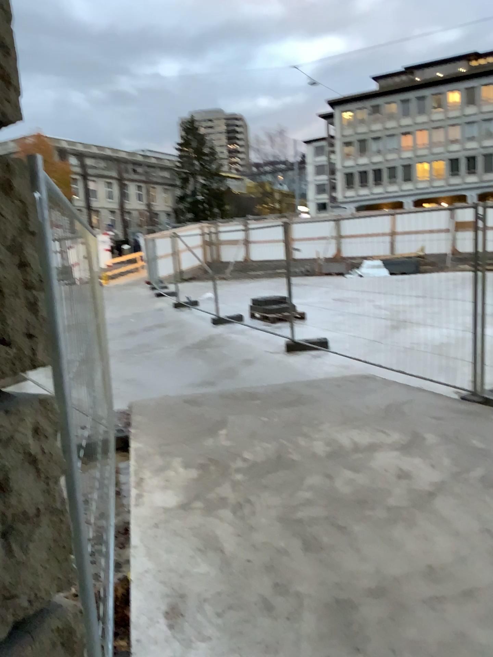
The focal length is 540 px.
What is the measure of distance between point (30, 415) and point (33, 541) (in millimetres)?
281

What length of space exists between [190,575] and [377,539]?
934 millimetres

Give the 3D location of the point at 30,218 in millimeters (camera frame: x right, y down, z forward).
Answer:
(-441, -212, 1119)

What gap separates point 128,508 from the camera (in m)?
3.30

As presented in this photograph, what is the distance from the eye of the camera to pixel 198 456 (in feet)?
13.4

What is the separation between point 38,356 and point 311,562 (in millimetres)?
1862

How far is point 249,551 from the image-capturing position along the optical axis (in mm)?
2623

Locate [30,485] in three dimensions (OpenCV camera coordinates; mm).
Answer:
(-452, 345, 1148)

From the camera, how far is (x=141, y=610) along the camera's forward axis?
223 centimetres

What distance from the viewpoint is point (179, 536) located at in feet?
9.30

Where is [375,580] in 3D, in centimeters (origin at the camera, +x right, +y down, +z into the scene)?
(56, 111, 235)

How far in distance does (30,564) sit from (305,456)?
291 centimetres

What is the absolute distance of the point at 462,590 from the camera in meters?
2.23

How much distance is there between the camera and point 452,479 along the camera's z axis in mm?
3344

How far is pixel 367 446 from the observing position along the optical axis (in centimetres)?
402

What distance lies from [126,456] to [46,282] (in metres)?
3.27

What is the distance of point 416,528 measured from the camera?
2.77 metres
